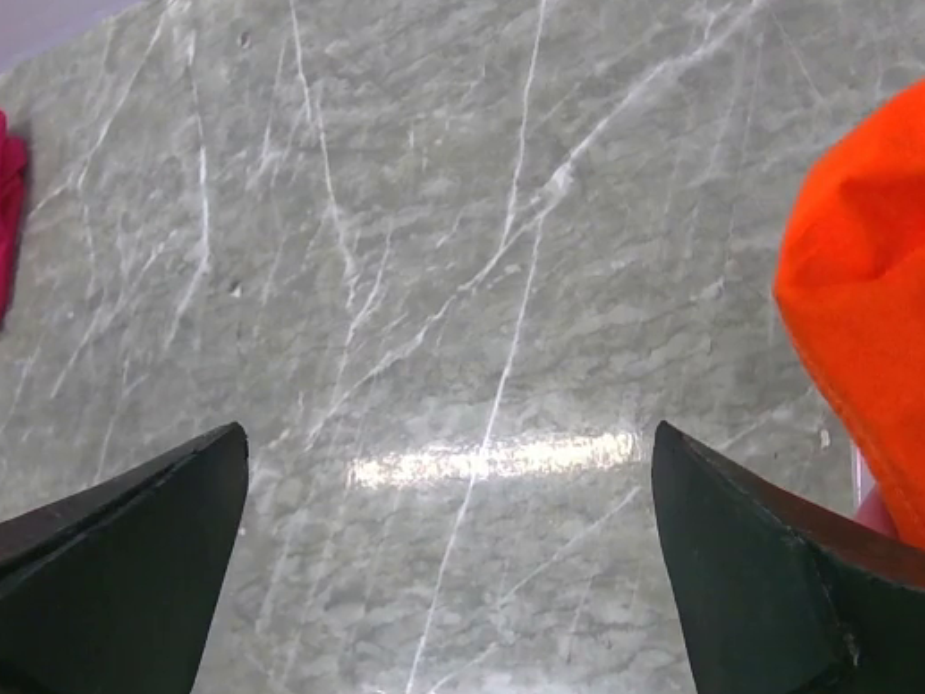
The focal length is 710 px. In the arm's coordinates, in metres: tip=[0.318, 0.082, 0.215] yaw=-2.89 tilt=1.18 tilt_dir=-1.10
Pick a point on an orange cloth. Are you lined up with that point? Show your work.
Orange cloth: pixel (904, 267)
Where the gripper would land, going straight down: (668, 494)
Error right in the image ≈ 0.096 m
Error up in the image ≈ 0.056 m
Image right, in the arm's axes = (cos(yaw), sin(yaw)) = (cos(-2.89), sin(-2.89)) = (-0.969, -0.249)
Image up, in the arm's axes = (-sin(yaw), cos(yaw)) = (0.249, -0.969)
Move = error right * image right + error up * image up = 0.096 * (-0.969, -0.249) + 0.056 * (0.249, -0.969) = (-0.079, -0.078) m
Goal = tip + move = (0.318, 0.082) + (-0.079, -0.078) = (0.239, 0.004) m
Length of the move = sqrt((-0.079)^2 + (-0.078)^2) = 0.111 m
Lined up (within 0.02 m)? 0.111 >= 0.02, so no
